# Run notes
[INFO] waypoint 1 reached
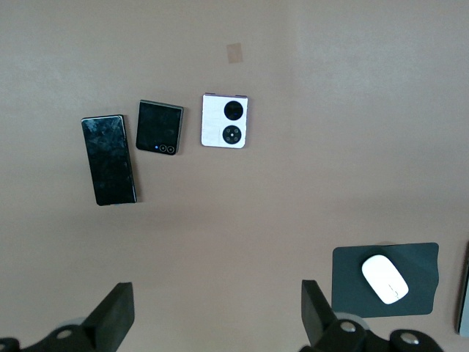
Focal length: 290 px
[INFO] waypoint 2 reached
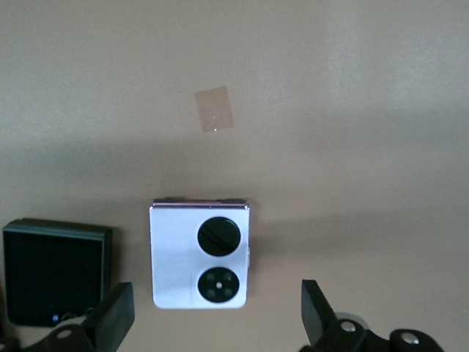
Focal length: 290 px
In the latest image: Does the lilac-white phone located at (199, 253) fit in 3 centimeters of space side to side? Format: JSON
{"value": false}
